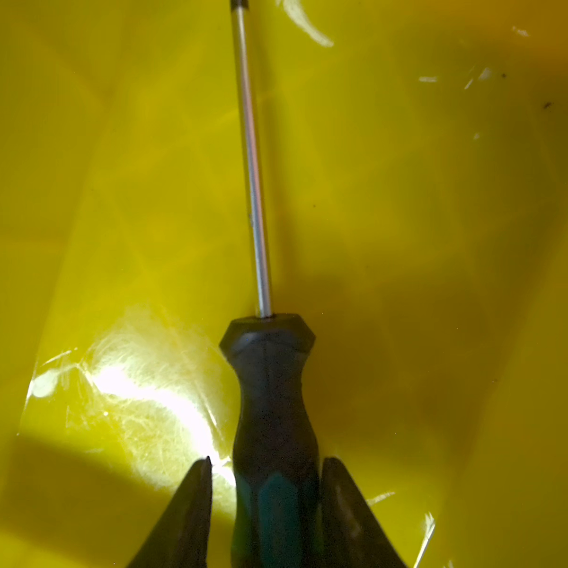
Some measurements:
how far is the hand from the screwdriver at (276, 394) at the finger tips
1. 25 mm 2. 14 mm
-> 1
